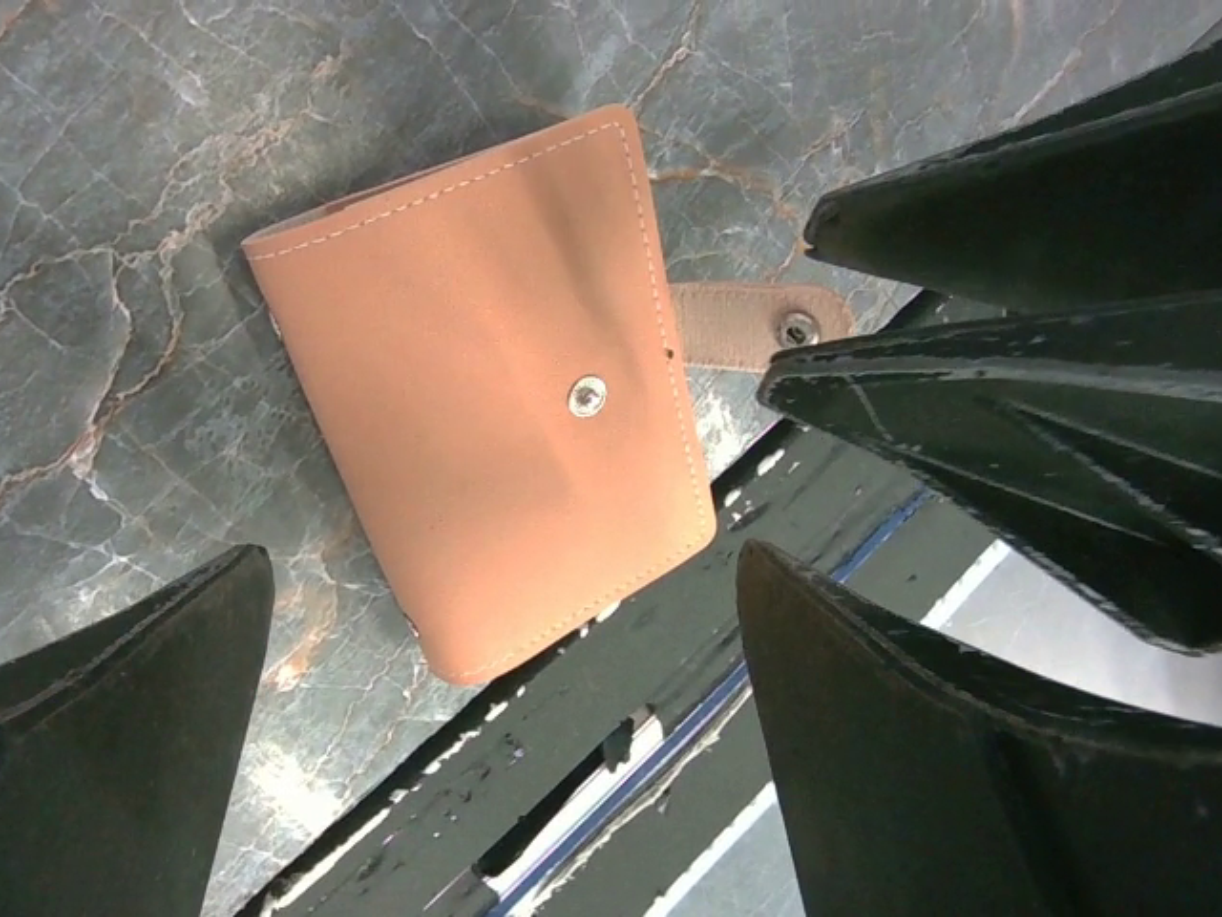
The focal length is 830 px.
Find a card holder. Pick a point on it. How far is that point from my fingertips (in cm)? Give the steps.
Where the fingertips would meet: pixel (500, 565), depth ~ 14.9 cm
Card holder: pixel (491, 383), depth ~ 16.1 cm
Forward = object depth - fingertip depth = 16.1 - 14.9 = 1.2 cm
Right of the fingertips ~ -0.2 cm
Down from the fingertips ~ -3.4 cm
Total distance = sqrt(forward**2 + right**2 + down**2) = sqrt(1.2**2 + (-0.2)**2 + (-3.4)**2) = 3.6 cm
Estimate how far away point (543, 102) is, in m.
0.175
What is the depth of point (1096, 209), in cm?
13.4
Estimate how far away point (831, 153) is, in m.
0.222
